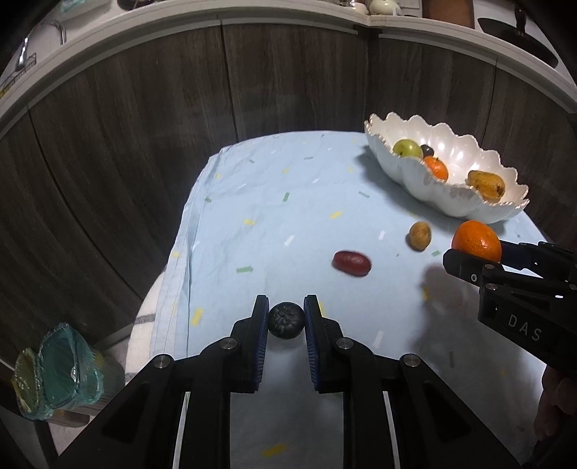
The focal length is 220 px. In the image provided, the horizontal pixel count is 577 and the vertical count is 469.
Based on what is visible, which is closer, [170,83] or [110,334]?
[170,83]

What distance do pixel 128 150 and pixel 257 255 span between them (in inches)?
13.64

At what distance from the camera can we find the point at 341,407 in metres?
0.110

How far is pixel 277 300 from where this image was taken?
0.168 metres

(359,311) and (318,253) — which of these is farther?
(318,253)

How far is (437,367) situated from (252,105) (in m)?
0.523

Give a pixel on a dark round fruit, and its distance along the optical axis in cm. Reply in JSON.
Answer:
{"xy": [286, 319], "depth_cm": 10.5}

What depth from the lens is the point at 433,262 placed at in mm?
185

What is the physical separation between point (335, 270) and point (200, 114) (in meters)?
0.388

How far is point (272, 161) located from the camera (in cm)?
32.7

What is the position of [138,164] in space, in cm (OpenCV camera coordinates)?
(-28.7, -15.6, 33.9)

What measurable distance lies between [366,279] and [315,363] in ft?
0.399

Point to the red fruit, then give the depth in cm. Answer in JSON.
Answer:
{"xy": [351, 264], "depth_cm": 17.7}

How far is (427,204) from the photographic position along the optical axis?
0.238m

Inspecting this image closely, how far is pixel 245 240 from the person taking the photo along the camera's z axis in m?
0.213

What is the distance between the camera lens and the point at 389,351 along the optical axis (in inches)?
5.26

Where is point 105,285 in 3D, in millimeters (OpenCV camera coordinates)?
(-462, 103, 422)

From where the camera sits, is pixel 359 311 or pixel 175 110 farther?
pixel 175 110

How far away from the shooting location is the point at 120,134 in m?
0.282
